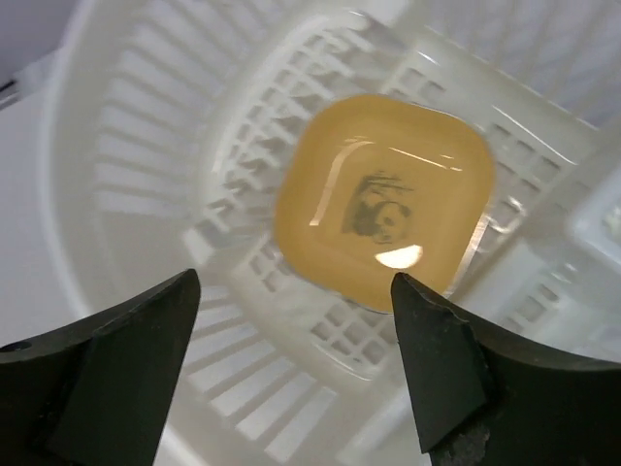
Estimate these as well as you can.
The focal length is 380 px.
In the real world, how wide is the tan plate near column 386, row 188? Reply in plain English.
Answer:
Around 145 millimeters across.
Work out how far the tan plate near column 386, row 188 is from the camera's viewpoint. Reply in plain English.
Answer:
Close to 298 millimeters.
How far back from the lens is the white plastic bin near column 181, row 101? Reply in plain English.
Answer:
I'd say 339 millimeters.
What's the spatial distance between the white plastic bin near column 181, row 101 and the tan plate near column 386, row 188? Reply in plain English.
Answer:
They're about 199 millimeters apart.
